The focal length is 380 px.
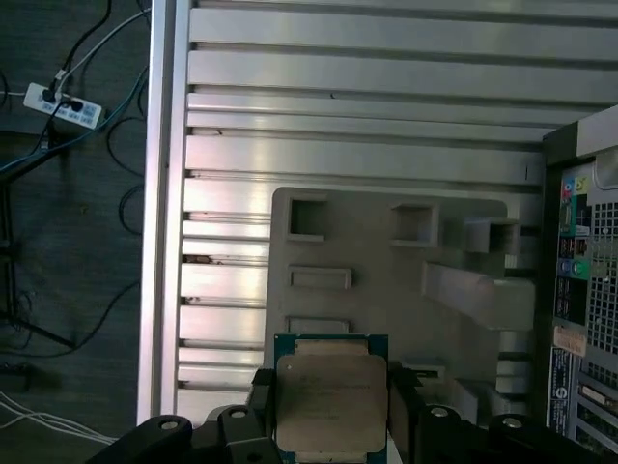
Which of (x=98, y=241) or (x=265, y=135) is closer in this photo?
(x=265, y=135)

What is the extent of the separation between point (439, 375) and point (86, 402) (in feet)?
4.15

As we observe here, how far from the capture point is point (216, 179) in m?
0.36

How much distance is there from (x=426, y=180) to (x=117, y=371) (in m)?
1.20

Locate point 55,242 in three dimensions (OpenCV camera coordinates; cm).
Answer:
(-79.2, 1.4, 119.2)

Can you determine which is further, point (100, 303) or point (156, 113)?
point (100, 303)

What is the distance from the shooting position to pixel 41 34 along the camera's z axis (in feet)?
3.88

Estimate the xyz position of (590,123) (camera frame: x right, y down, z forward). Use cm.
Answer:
(21.5, -8.7, 28.7)

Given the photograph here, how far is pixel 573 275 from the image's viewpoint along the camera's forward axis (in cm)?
32.1

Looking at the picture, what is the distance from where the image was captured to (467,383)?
351 mm

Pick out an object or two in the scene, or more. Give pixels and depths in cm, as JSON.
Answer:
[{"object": "cpu", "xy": [330, 396], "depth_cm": 14.6}]

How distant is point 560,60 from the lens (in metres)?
0.35

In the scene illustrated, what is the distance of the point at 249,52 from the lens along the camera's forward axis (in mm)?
356

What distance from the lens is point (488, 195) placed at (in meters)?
0.36

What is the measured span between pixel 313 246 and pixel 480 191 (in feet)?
0.54

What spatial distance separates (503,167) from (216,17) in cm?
30.3

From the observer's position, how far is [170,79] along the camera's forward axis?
0.36 meters

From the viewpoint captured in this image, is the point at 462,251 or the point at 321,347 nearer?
the point at 321,347
